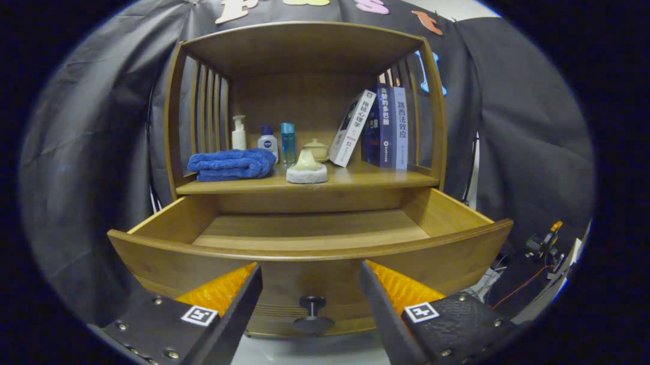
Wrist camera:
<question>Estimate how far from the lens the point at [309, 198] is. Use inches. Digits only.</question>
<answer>19</answer>
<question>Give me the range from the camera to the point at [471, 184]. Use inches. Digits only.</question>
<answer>39</answer>
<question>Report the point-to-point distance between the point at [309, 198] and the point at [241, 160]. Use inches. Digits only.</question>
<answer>8</answer>
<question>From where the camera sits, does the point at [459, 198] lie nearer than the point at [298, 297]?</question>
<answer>No</answer>
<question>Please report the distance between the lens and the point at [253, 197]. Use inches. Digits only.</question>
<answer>18</answer>
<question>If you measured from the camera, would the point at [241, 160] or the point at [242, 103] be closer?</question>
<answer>point at [241, 160]</answer>
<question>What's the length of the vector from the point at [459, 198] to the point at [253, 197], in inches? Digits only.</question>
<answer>44</answer>
